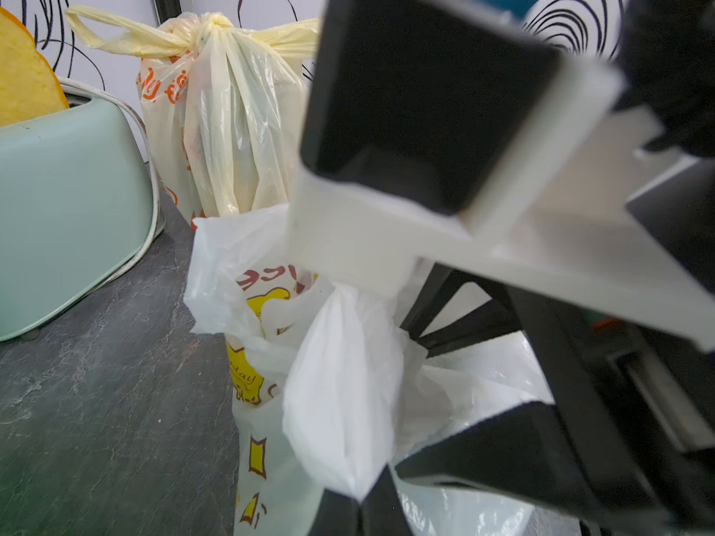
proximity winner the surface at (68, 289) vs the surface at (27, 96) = the surface at (27, 96)
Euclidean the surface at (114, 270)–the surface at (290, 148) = 24.7 cm
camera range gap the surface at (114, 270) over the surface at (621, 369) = 28.1 cm
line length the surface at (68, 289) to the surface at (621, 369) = 42.9 cm
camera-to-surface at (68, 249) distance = 29.7 cm
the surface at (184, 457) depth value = 24.2 cm
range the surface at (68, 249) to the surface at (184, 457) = 22.5 cm
